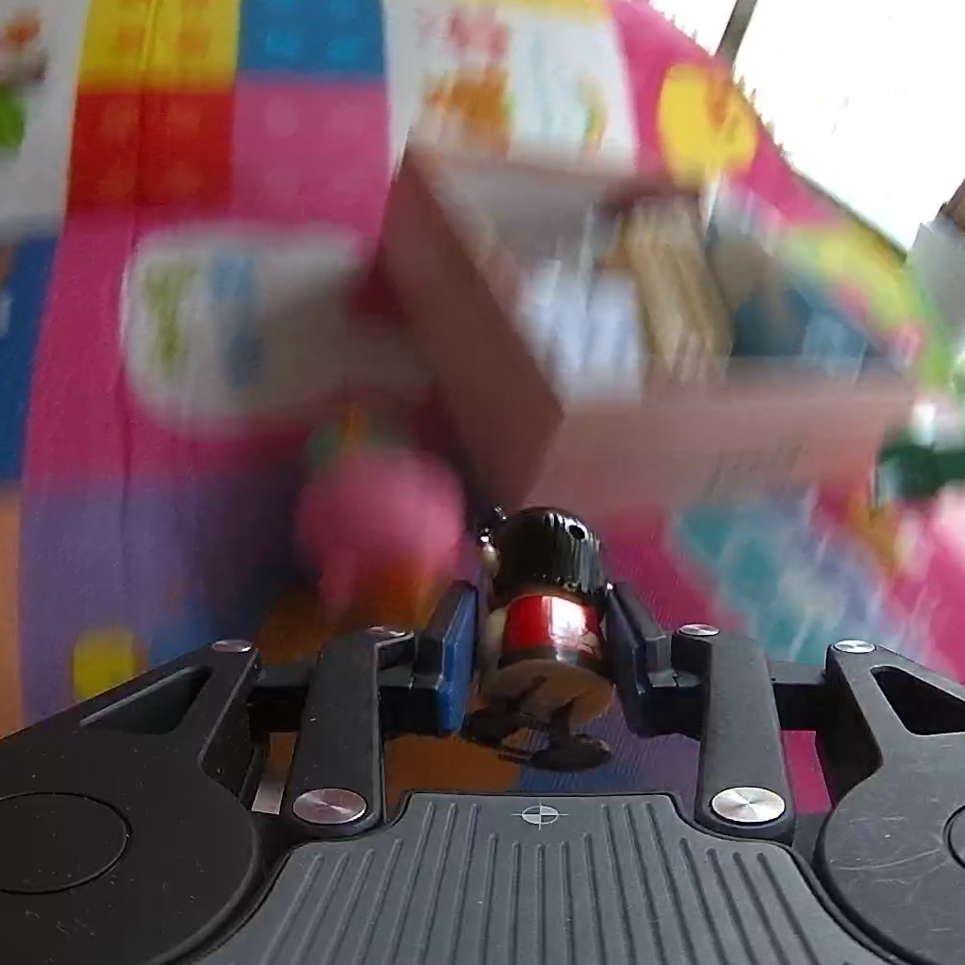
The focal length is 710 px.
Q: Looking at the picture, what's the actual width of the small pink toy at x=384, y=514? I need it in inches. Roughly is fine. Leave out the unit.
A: 2
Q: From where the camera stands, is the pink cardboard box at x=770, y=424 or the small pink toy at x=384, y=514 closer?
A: small pink toy
